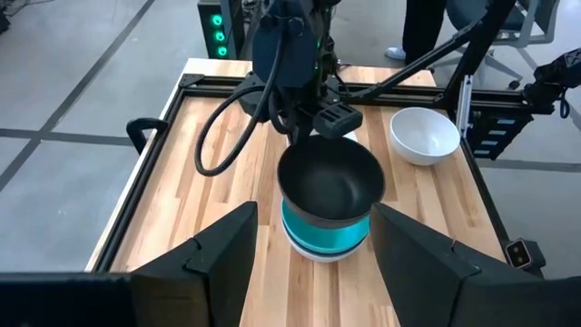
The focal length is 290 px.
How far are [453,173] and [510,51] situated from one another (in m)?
2.733

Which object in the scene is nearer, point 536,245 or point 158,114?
point 536,245

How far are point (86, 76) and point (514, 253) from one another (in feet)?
9.503

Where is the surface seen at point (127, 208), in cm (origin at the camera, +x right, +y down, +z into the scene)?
(-33.4, 8.6, 59.3)

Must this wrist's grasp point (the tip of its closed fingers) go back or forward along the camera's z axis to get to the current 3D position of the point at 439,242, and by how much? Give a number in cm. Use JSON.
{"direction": "back", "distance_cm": 3.7}

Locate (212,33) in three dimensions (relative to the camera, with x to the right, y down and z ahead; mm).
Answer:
(-497, -831, 1831)

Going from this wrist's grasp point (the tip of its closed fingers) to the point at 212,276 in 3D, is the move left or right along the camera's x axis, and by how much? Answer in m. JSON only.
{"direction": "left", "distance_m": 0.027}

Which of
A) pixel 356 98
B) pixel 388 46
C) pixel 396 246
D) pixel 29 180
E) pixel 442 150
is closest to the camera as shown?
pixel 396 246

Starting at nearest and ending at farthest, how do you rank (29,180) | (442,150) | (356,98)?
(442,150) < (356,98) < (29,180)

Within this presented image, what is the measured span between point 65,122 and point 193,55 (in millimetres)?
1116

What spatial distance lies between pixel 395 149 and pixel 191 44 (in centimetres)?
256.9

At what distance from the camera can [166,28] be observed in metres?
2.879

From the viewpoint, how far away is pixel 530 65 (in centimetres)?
248.7

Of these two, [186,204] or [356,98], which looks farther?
[356,98]

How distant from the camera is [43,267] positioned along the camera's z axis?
1.385 meters

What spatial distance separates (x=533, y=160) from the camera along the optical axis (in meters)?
1.890

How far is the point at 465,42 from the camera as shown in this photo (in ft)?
2.188

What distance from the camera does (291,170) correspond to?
1.395 ft

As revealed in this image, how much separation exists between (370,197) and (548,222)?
5.810 ft

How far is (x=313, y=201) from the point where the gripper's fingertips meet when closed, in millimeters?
315

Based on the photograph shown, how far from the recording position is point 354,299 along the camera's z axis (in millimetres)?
503

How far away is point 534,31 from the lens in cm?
203.4

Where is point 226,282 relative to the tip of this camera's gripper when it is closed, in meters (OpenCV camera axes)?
(-0.026, 0.010, -0.037)

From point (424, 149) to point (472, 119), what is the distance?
0.259 metres

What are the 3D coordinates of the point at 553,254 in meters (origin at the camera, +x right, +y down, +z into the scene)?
(1.333, 0.453, 1.487)

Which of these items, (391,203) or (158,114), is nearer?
(391,203)

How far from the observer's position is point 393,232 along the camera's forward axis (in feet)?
0.280
